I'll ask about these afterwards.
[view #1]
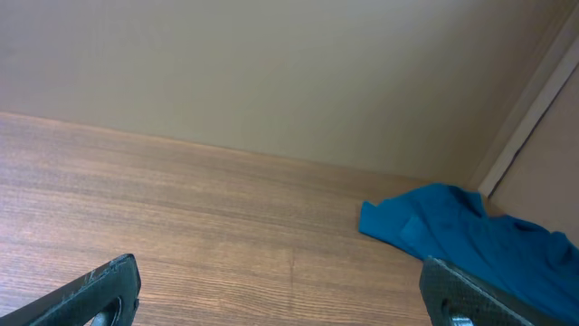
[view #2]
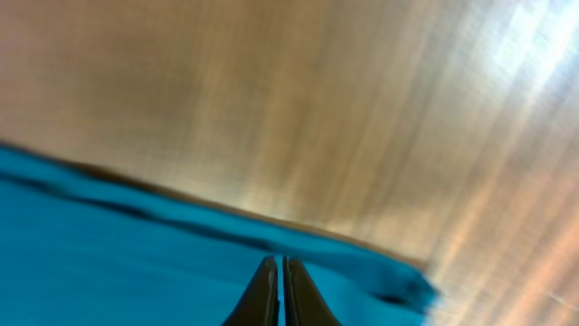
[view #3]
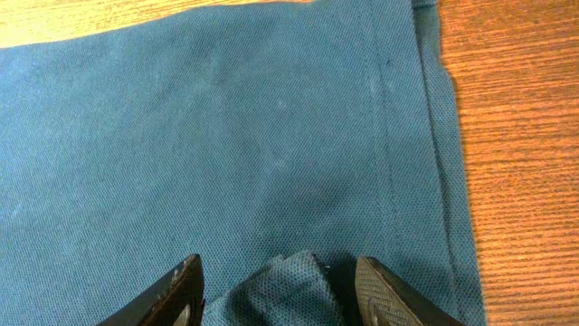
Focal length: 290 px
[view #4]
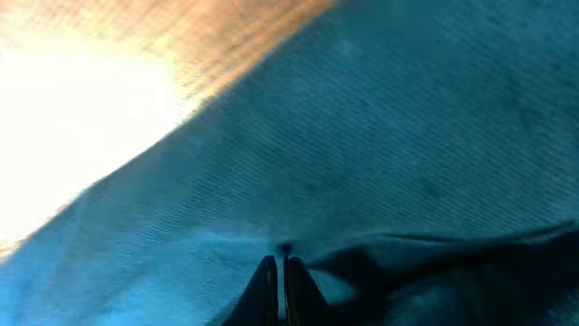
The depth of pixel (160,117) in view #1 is 23.0 in.
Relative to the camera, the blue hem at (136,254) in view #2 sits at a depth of 4.9 in.
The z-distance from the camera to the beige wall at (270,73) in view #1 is 21.8 in.
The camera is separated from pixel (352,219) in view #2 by 4.4 in.
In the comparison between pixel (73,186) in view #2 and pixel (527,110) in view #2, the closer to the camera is pixel (527,110) in view #2.
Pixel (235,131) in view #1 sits 23.9 in from the camera.
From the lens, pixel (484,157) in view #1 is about 26.2 in away.
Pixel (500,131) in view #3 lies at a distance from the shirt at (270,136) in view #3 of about 3.8 in.
